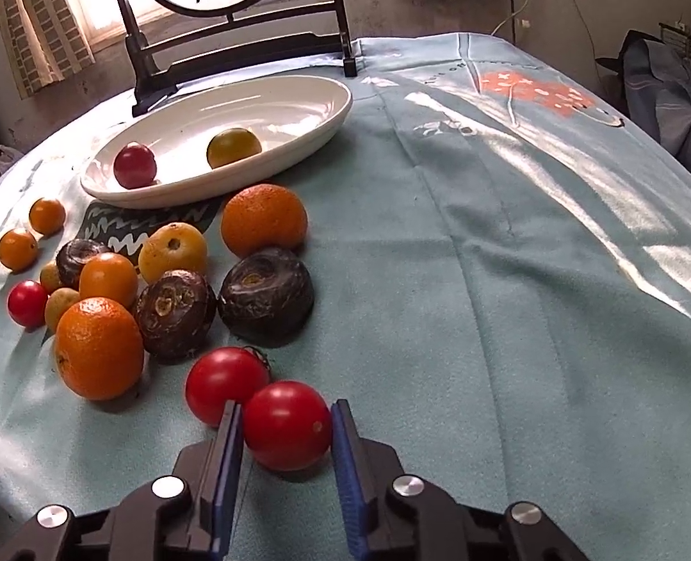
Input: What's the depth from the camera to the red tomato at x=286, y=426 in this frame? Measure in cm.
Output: approximately 10.9 cm
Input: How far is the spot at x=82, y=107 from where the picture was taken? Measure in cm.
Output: approximately 115.0 cm
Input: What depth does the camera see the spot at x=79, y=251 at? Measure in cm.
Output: approximately 21.0 cm
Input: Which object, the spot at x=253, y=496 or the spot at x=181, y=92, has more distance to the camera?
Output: the spot at x=181, y=92
